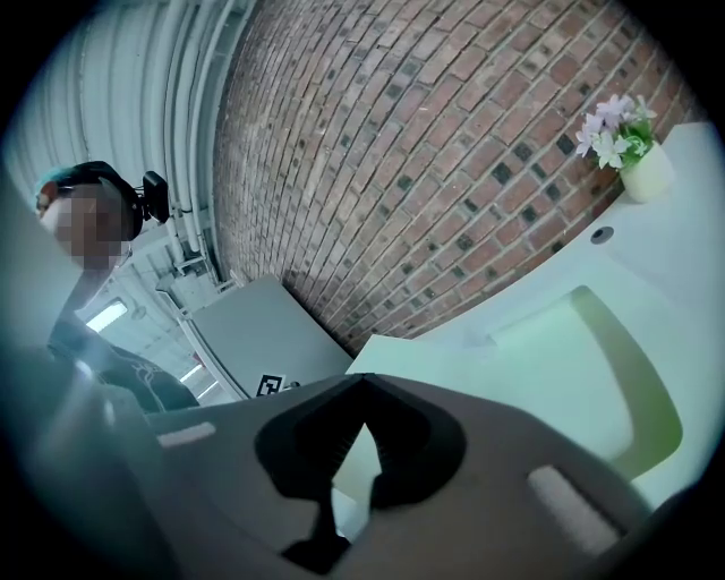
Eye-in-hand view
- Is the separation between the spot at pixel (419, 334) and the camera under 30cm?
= nope
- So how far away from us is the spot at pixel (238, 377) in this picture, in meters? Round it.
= 0.58
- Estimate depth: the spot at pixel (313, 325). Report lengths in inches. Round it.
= 36
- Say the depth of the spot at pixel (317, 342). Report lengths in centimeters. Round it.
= 86
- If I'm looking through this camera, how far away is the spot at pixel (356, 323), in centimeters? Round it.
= 85
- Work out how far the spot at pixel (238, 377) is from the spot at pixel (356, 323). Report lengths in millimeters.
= 596
